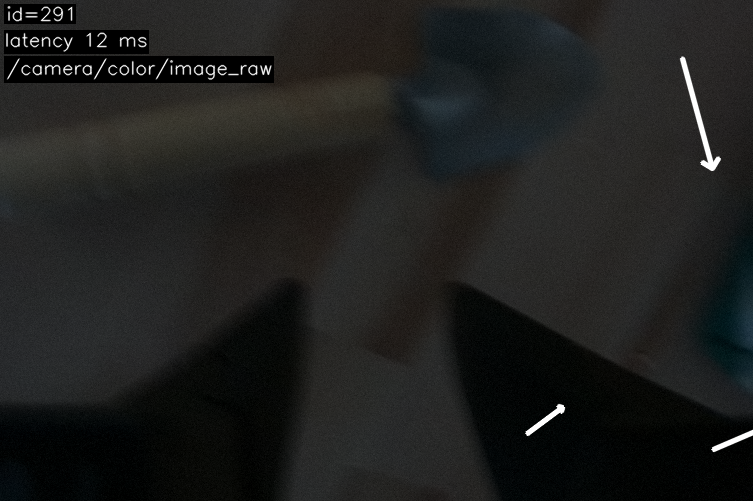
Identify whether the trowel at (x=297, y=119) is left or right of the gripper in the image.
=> left
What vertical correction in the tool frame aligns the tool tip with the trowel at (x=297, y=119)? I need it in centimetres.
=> 4 up
